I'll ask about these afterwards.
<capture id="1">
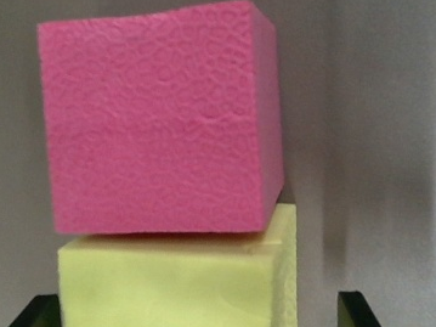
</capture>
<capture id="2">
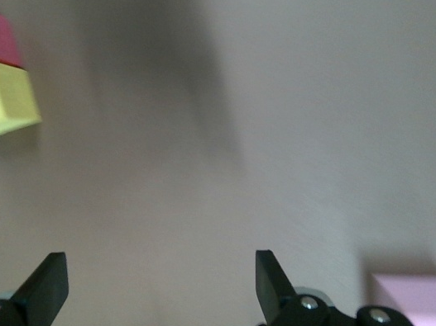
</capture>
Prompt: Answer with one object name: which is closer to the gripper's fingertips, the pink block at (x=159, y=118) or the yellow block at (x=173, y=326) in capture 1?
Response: yellow block

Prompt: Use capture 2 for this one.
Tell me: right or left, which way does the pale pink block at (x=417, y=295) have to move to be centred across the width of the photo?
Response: left

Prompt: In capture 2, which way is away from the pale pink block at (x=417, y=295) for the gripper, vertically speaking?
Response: up

